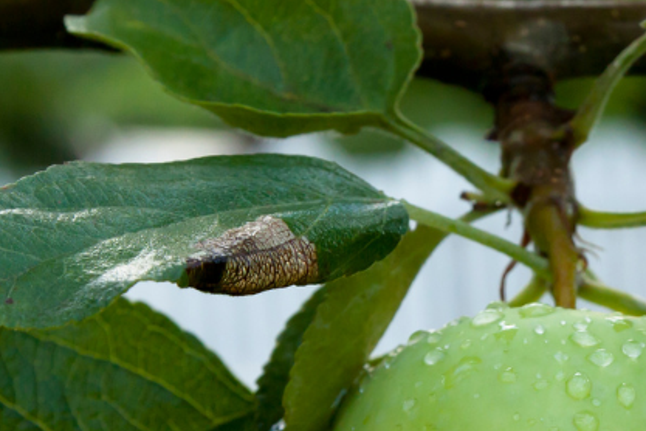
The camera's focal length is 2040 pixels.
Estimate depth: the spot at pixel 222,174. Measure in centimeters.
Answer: The camera sees the spot at pixel 222,174 at a depth of 24.0 cm.
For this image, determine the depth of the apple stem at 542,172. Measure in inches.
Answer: The estimated depth of the apple stem at 542,172 from the camera is 10.9 in.
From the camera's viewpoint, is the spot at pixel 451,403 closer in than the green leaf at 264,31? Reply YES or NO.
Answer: YES.
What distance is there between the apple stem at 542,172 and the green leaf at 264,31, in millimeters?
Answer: The Euclidean distance from the apple stem at 542,172 to the green leaf at 264,31 measures 43 mm.
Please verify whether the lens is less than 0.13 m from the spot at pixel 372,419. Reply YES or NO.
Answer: NO.
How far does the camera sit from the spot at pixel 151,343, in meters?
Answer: The range from the camera to the spot at pixel 151,343 is 0.268 m.
